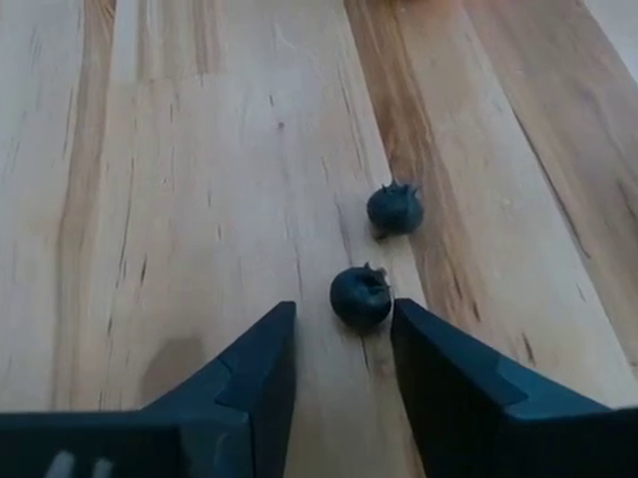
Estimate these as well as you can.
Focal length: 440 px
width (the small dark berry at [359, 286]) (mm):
14
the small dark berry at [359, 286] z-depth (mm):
104
